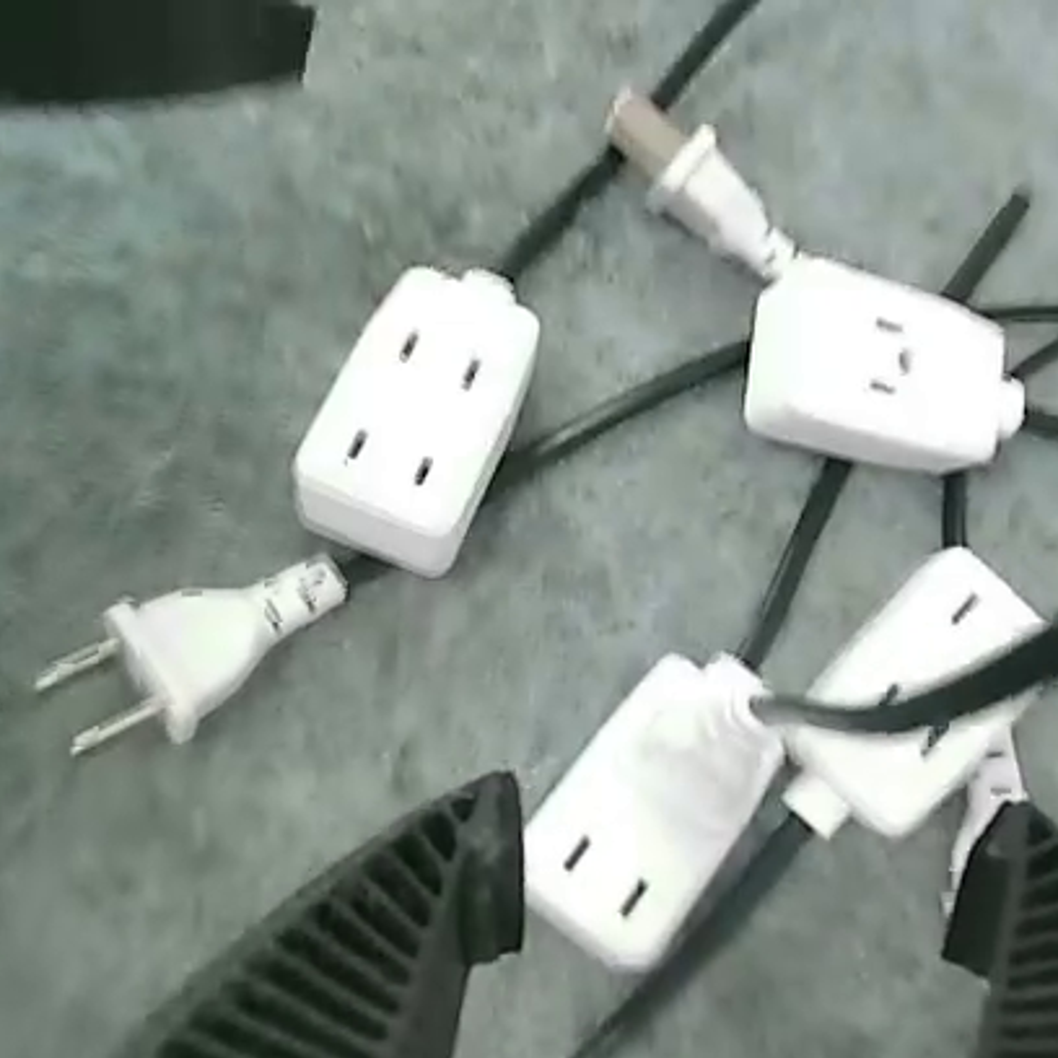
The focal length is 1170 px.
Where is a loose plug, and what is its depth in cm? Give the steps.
Pixel: (195, 652)
Opposite edges: (152, 600), (234, 691)
Span in pixels = √((234 - 152)² + (691 - 600)²) = 122 px
Real span ≈ 2.0 cm
Depth = focal length · real span / span in pixels = 1170 · 2.0 / 122 = 19.2 cm
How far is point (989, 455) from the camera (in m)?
0.237
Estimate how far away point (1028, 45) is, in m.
0.278
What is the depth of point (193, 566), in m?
0.213
